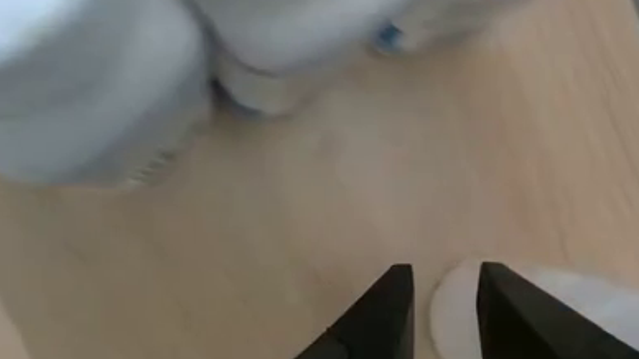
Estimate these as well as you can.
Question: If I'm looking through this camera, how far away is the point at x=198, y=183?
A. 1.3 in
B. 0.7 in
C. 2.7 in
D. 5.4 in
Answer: D

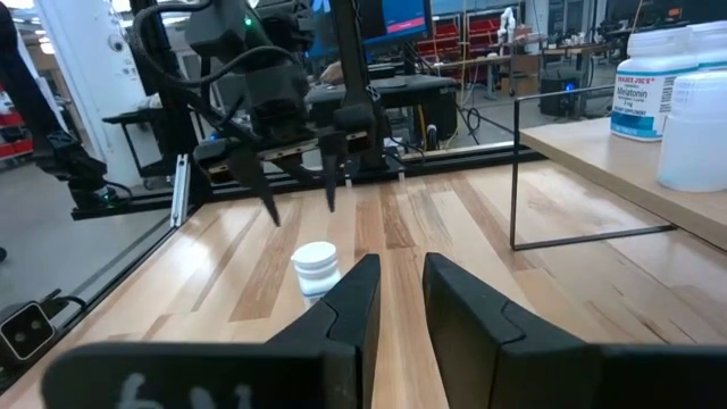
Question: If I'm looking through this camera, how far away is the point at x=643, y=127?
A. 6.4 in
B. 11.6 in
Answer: B

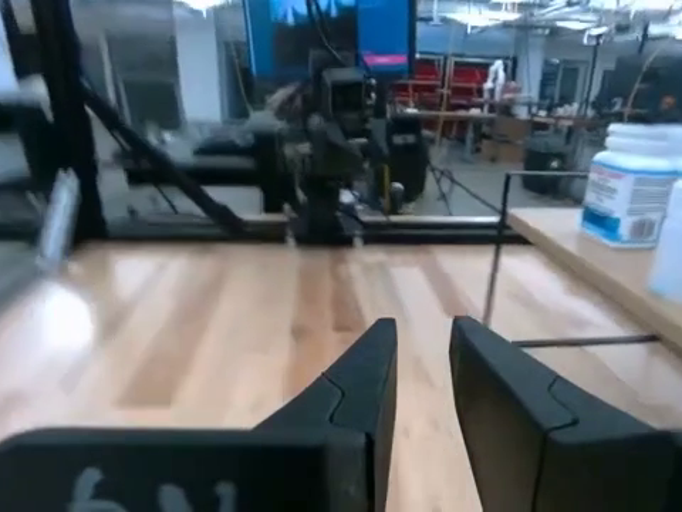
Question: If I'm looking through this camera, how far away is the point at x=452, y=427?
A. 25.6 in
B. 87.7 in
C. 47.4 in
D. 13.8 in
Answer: D

